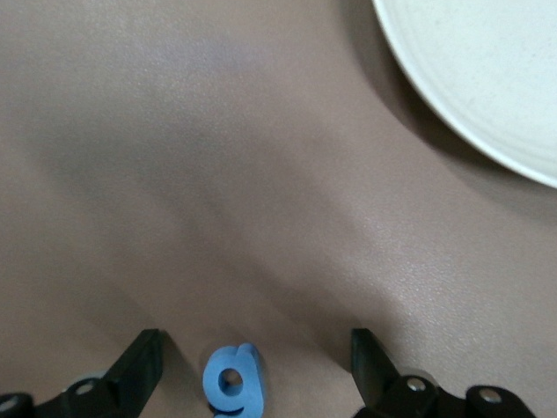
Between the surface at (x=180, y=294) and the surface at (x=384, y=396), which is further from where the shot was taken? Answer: surface at (x=180, y=294)
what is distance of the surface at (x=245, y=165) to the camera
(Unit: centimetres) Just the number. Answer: 14.4
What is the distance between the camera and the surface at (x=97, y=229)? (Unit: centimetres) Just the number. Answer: 14.7
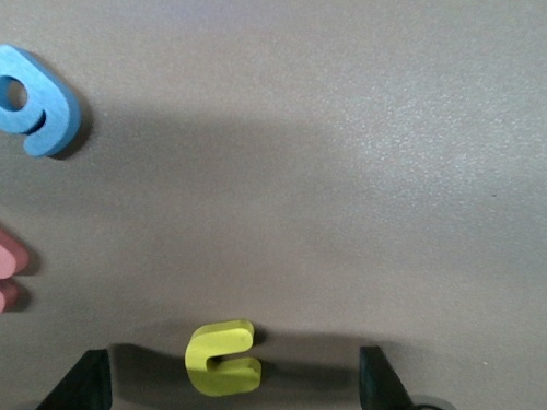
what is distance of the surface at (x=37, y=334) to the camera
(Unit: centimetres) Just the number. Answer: 14.8
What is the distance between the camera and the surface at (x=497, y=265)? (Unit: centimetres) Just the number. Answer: 14.6
